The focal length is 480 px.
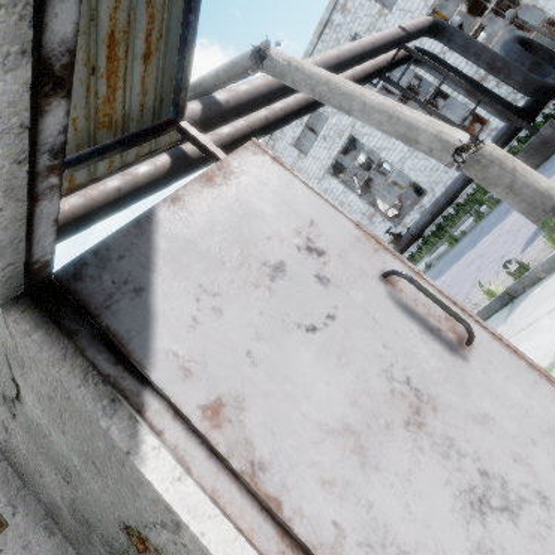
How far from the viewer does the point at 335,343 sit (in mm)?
1905

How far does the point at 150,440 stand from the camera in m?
1.57

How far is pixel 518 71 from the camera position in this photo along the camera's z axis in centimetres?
1482

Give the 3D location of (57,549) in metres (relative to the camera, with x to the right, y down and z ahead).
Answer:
(-1.29, 1.57, 2.77)

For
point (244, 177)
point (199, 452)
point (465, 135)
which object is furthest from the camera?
point (465, 135)

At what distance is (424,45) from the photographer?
22.3 metres

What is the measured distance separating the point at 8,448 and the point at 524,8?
42233mm

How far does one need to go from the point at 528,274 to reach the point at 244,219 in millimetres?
4768

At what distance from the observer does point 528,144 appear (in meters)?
12.9

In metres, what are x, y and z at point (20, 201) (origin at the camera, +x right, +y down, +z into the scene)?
(-0.75, -0.22, 1.29)

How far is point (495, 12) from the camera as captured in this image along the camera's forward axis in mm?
35732

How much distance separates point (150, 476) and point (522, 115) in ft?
56.0

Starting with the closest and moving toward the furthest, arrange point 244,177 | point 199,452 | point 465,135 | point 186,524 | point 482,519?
point 186,524 → point 199,452 → point 482,519 → point 244,177 → point 465,135

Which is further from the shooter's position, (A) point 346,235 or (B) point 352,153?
(B) point 352,153

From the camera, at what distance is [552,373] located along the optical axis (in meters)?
3.88

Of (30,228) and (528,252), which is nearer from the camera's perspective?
(30,228)

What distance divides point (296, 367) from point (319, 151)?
27.4 m

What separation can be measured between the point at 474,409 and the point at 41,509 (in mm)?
2492

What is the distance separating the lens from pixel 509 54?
16371 millimetres

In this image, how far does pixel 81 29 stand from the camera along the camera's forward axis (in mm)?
2062

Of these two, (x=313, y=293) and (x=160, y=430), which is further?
(x=313, y=293)

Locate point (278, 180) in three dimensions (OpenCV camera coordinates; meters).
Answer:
(-0.01, -0.46, 2.23)

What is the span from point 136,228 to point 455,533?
4.99 feet
